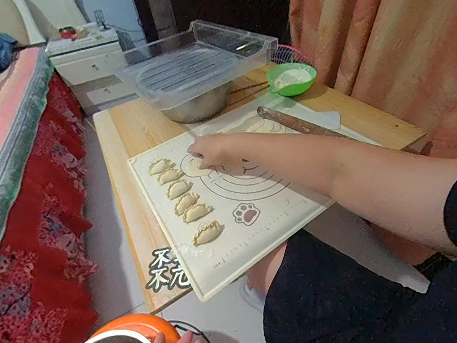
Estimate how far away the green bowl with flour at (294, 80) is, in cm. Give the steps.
Edge pixels: (266, 75), (316, 75)
True size ≈ 16.0 cm
Size in pixels = 316 − 266 = 50 px
Focal length ≈ 230 px
Depth = focal length × true size / size in pixels = 230 × 16.0 / 50 = 73.6 cm
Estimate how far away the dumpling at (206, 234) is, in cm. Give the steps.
Edge pixels: (193, 243), (223, 225)
True size ≈ 6.4 cm
Size in pixels = √((223 − 193)² + (243 − 225)²) = 35 px
Depth = focal length × true size / size in pixels = 230 × 6.4 / 35 = 42.1 cm
